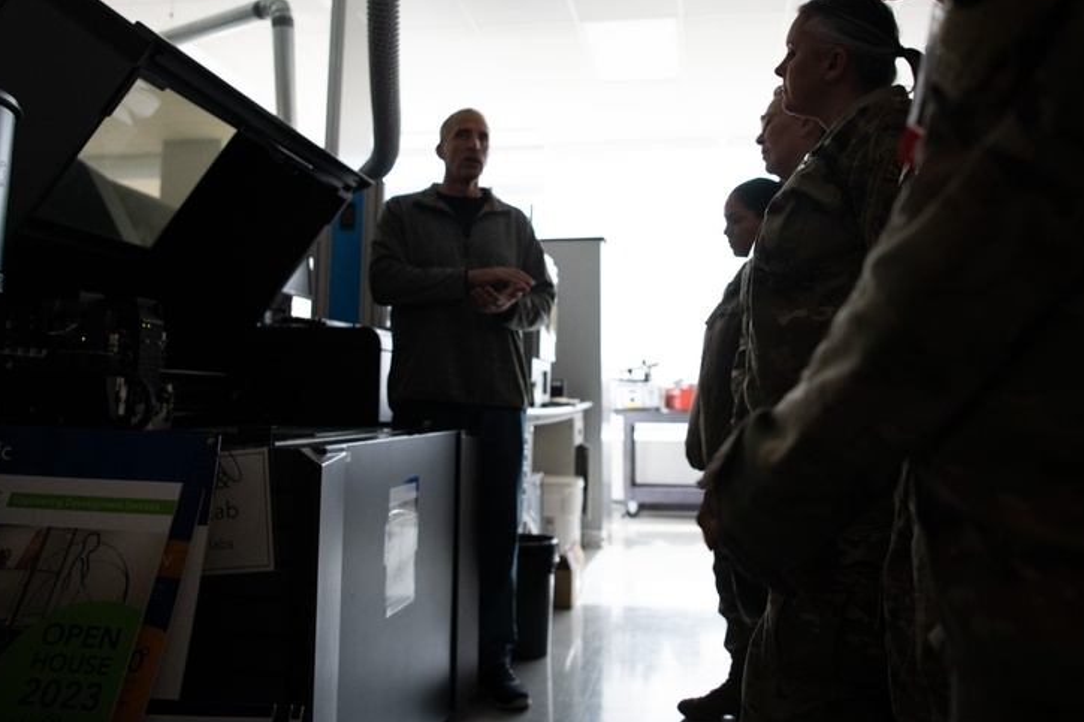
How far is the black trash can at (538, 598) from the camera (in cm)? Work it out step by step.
Edge pixels: (538, 533), (533, 661)
Physical span ≈ 36.4 cm
Apparent span = √((538 - 533)² + (661 - 533)²) = 128 px
Focal length ≈ 940 px
Depth = focal length × physical span / apparent span = 940 × 36.4 / 128 = 267.3 cm
